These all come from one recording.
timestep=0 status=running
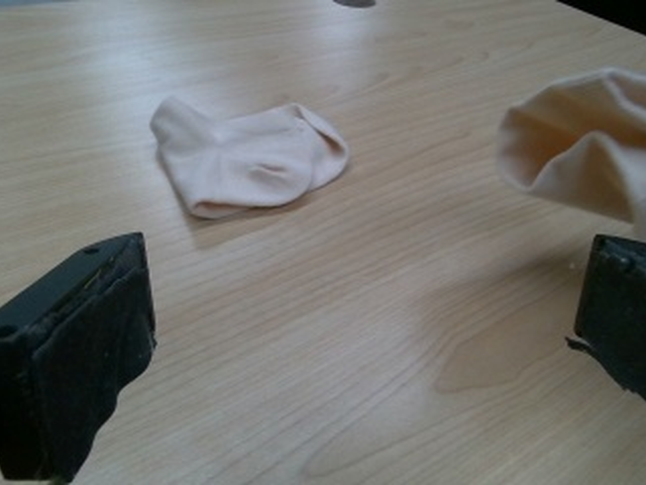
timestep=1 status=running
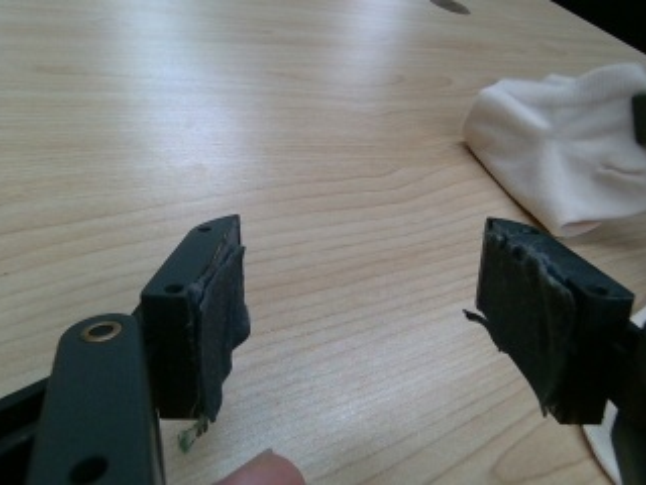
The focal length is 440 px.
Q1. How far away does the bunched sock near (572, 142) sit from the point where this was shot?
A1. 8.4 inches.

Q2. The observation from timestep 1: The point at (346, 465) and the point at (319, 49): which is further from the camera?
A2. The point at (319, 49).

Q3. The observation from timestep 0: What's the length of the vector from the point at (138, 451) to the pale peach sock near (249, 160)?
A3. 5.8 inches.

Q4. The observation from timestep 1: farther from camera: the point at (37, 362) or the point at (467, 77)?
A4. The point at (467, 77).

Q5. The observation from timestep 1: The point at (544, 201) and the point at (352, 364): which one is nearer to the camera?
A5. The point at (352, 364).

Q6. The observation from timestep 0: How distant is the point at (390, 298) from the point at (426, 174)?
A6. 3.9 inches.

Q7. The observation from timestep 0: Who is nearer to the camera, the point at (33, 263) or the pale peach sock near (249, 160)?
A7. The point at (33, 263).

